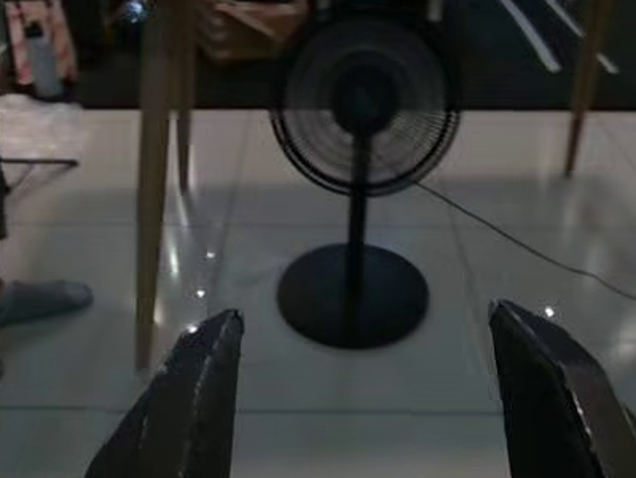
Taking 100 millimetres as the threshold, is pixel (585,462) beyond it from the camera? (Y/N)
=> N
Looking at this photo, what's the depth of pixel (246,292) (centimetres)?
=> 135.6 centimetres
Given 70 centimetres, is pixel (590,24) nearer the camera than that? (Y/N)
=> N
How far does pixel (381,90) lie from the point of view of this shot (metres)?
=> 1.065 metres
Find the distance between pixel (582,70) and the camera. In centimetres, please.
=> 147.9 centimetres
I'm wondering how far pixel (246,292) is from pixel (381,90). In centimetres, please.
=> 52.3 centimetres
